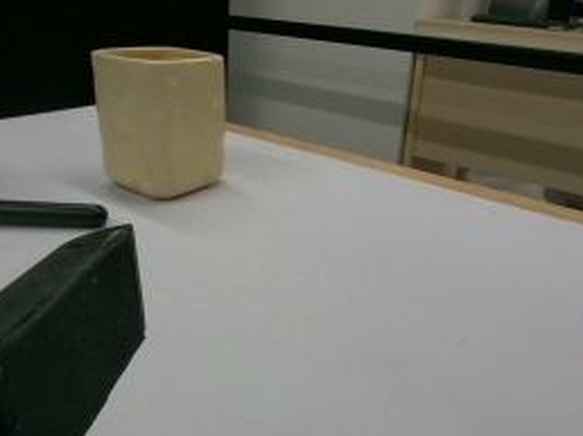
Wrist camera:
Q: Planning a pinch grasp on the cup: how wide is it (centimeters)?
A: about 9.8 cm
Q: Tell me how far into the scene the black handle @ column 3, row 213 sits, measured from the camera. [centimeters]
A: about 33.4 cm
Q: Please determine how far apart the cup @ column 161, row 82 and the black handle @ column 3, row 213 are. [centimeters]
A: about 14.1 cm
